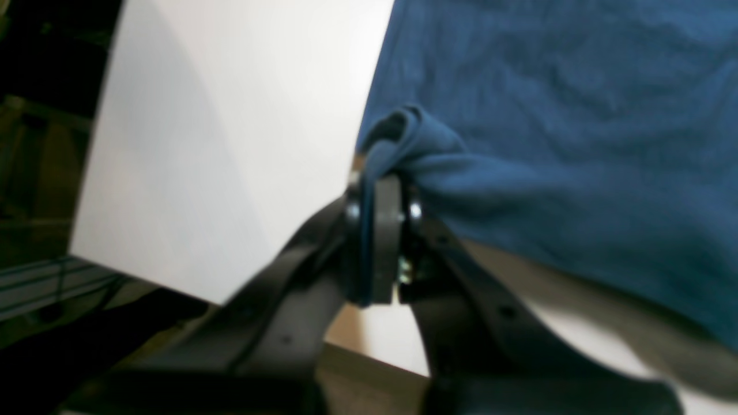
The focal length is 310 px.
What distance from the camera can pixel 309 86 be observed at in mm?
205

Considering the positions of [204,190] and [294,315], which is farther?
[204,190]

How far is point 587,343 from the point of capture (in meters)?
0.192

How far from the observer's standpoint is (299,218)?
0.209 m

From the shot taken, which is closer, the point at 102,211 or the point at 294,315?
the point at 294,315

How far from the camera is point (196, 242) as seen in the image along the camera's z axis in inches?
8.50

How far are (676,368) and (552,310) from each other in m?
0.081

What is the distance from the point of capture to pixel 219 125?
0.696 feet

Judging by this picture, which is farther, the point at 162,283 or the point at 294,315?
the point at 162,283

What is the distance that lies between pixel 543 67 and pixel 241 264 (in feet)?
0.735

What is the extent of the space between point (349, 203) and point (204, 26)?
197mm

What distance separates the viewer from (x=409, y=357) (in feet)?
0.678

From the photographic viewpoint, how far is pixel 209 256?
215mm

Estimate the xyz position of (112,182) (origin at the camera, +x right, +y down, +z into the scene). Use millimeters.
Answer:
(-188, -20, 221)

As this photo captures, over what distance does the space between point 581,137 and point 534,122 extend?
0.085 feet

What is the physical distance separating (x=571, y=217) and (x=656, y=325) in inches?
3.79

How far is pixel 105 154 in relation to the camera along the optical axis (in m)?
0.221

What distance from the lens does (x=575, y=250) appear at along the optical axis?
17.0cm

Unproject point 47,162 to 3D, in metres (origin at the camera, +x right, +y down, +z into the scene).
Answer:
(-1.068, -0.158, 1.001)

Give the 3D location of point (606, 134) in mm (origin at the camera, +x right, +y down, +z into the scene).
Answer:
(127, -42, 170)

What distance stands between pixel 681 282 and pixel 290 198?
0.233 m
